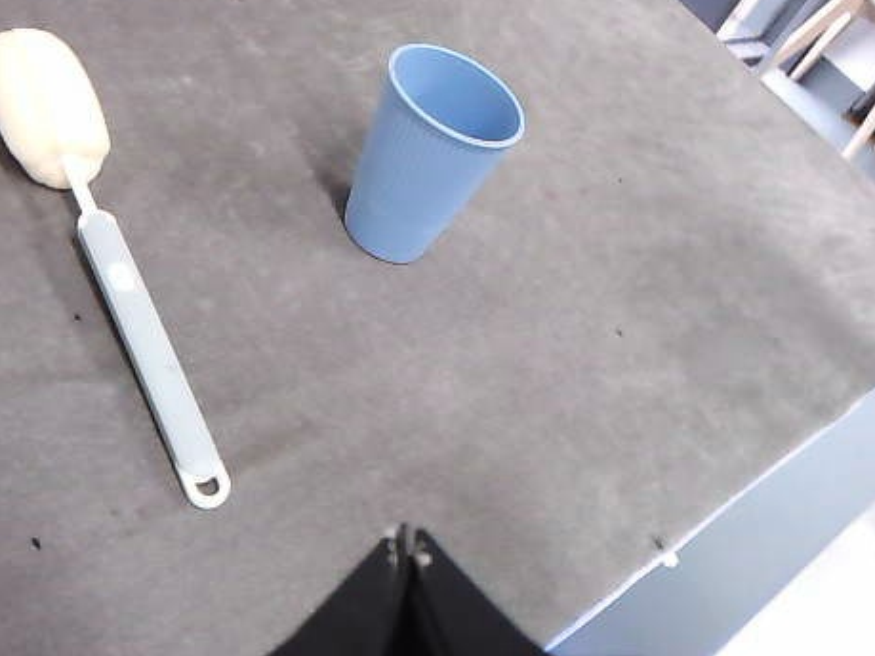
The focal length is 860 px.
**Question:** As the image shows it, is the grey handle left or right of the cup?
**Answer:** Left.

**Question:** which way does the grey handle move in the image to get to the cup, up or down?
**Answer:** Up.

